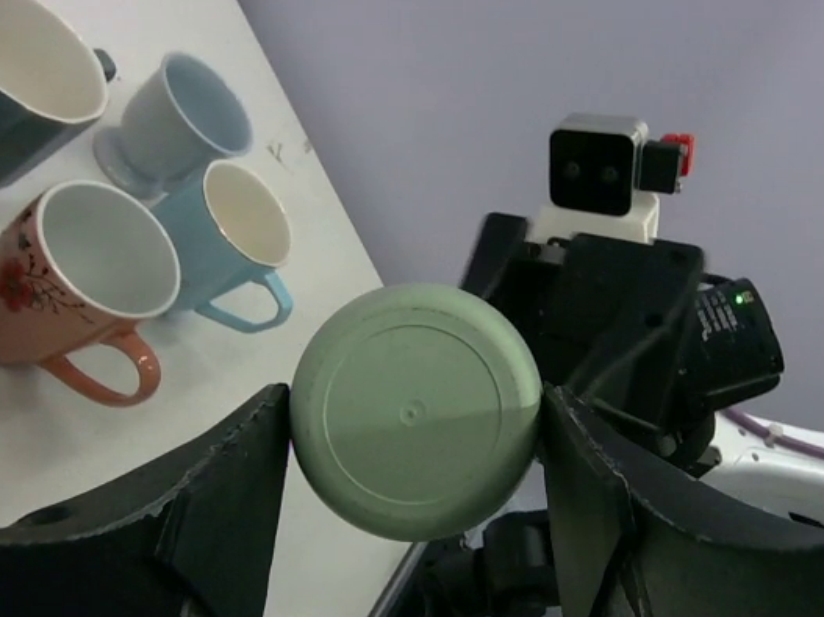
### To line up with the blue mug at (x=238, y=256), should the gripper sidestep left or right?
left

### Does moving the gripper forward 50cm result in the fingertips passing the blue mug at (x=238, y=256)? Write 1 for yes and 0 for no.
1

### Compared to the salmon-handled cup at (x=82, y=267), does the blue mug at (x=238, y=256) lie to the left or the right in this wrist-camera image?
right

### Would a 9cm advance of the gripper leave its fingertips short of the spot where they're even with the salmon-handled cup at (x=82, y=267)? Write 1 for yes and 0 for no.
1

